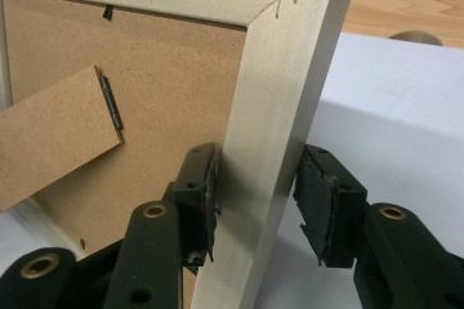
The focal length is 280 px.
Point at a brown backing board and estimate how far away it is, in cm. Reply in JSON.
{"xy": [29, 144], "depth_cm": 17.3}
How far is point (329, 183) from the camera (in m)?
0.077
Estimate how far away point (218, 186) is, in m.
0.102
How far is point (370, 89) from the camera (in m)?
0.230
